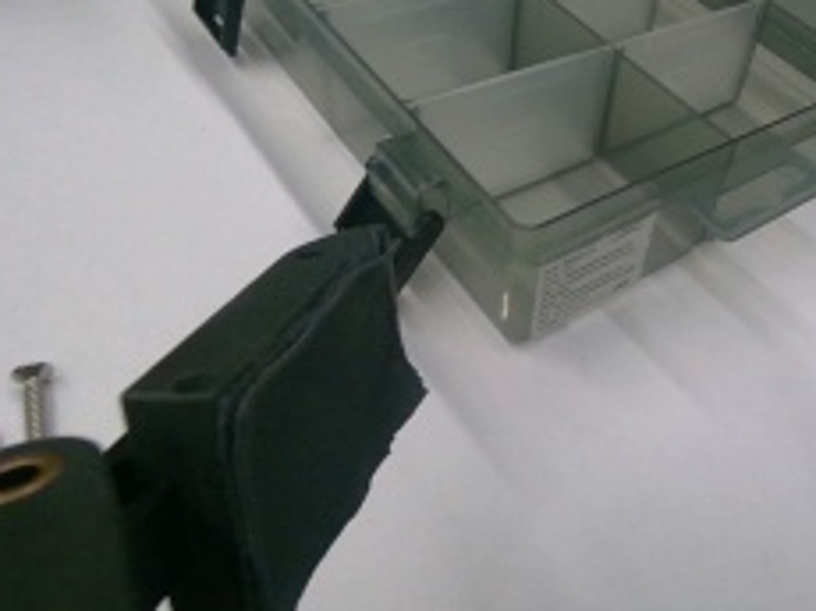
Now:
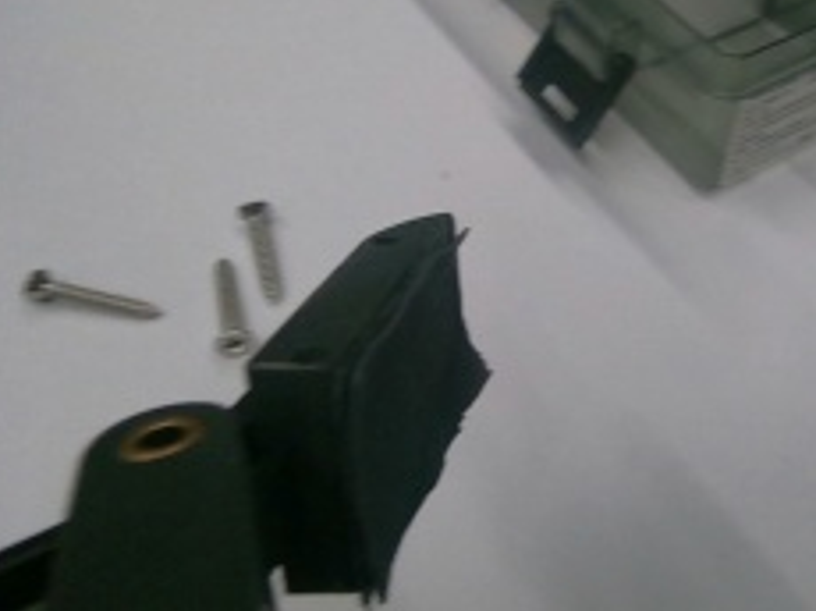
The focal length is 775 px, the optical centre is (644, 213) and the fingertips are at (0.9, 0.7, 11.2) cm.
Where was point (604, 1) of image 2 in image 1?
[416, 161]
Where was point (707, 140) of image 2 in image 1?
[524, 288]
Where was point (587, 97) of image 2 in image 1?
[400, 250]
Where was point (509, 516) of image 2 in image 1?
out of view
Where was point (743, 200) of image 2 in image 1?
[555, 349]
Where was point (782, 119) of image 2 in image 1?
[588, 274]
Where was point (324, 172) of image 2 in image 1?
[120, 325]
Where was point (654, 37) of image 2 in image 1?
[460, 199]
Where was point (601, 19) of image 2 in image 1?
[411, 178]
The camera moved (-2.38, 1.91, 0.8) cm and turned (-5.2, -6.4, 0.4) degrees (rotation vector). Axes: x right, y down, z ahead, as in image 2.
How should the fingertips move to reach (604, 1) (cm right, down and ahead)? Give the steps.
Match in image 1: (416, 161)
Lens distortion: small
With the camera's turn undone = (416, 161) rotated by (5.2, 6.4, -0.4) degrees = (505, 93)
Parallax in x = 505 - 604 = -99 px
Pixels from centre = 505 - 644 = -139 px
Depth = (focal length × move right - pixels from centre × move ahead) / parallax = (775 × (-2.38) - (-139) × 0.8) / (-99) = (-1844.5 - (-111.2)) / (-99) = -1733.3 / (-99) = 17.5 cm
Right of the camera = (x - centre x) × depth / focal length = (604 - 644) × 17.5 / 775 = -0.9 cm
Down from the camera = (y - centre y) × depth / focal length = (1 - 213) × 17.5 / 775 = -4.8 cm
Offset = (right, down, depth) - fingertips = (-0.9, -4.8, 17.5) - (0.9, 0.7, 11.2) = (-1.8, -5.5, 6.3) cm
Would the fingertips close on that exact spot? no
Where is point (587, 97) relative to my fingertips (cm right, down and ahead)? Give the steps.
Match in image 1: (400, 250)
Lens distortion: small
With the camera's turn undone = (400, 250) rotated by (5.2, 6.4, -0.4) degrees = (492, 181)
Parallax in x = 492 - 587 = -95 px
Pixels from centre = 492 - 644 = -152 px
Depth = (focal length × move right - pixels from centre × move ahead) / parallax = (775 × (-2.38) - (-152) × 0.8) / (-95) = (-1844.5 - (-121.6)) / (-95) = -1722.9 / (-95) = 18.1 cm
Right of the camera = (x - centre x) × depth / focal length = (587 - 644) × 18.1 / 775 = -1.3 cm
Down from the camera = (y - centre y) × depth / focal length = (97 - 213) × 18.1 / 775 = -2.7 cm
Offset = (right, down, depth) - fingertips = (-1.3, -2.7, 18.1) - (0.9, 0.7, 11.2) = (-2.2, -3.4, 6.9) cm
Would the fingertips close on that exact spot? no
